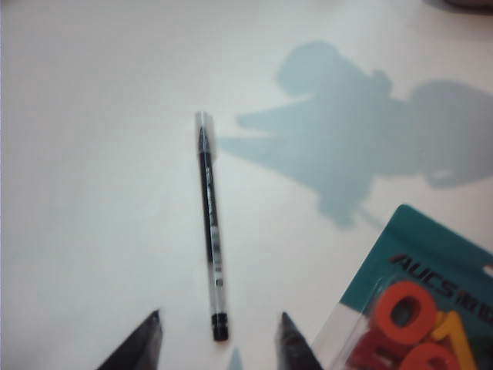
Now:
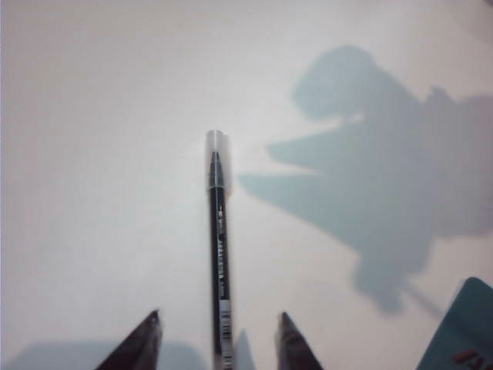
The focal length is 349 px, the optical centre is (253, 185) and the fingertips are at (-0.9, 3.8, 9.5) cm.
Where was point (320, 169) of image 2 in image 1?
[284, 132]
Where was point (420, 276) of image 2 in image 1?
[367, 202]
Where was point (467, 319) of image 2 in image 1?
[400, 231]
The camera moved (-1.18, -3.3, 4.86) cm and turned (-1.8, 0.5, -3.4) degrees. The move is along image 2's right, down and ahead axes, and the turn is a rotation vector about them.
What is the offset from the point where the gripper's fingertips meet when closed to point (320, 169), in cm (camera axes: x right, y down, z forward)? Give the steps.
Match in image 1: (284, 132)
Lens distortion: small
Corrected for the turn = (284, 132) rotated by (1.8, -0.5, 3.4) degrees = (285, 123)
Shift in y = 123 - 169 = -46 px
Pixels from centre = 123 - 185 = -62 px
Depth = (focal length * move down - pixels from centre * move ahead) / shift = (349 * (-3.3) - (-62) * 4.86) / (-46) = (-1151.7 - (-301.32)) / (-46) = -850.38 / (-46) = 18.5 cm
Right of the camera = (x - centre x) * depth / focal length = (320 - 253) * 18.5 / 349 = 3.6 cm
Down from the camera = (y - centre y) * depth / focal length = (169 - 185) * 18.5 / 349 = -0.8 cm
From the fingertips = (right, down, depth) - fingertips = (3.6, -0.8, 18.5) - (-0.9, 3.8, 9.5) = (4.5, -4.6, 9.0) cm
If I closed now, would that point be between the fingertips? no
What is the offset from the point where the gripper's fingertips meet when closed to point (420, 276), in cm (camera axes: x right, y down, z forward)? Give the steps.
Match in image 1: (367, 202)
Lens distortion: small
Corrected for the turn = (367, 202) rotated by (1.8, -0.5, 3.4) degrees = (363, 198)
Shift in y = 198 - 276 = -78 px
Pixels from centre = 198 - 185 = 13 px
Depth = (focal length * move down - pixels from centre * move ahead) / shift = (349 * (-3.3) - 13 * 4.86) / (-78) = (-1151.7 - 63.18) / (-78) = -1214.88 / (-78) = 15.6 cm
Right of the camera = (x - centre x) * depth / focal length = (420 - 253) * 15.6 / 349 = 7.5 cm
Down from the camera = (y - centre y) * depth / focal length = (276 - 185) * 15.6 / 349 = 4.1 cm
From the fingertips = (right, down, depth) - fingertips = (7.5, 4.1, 15.6) - (-0.9, 3.8, 9.5) = (8.4, 0.3, 6.1) cm
If I closed now, would that point be between the fingertips? no
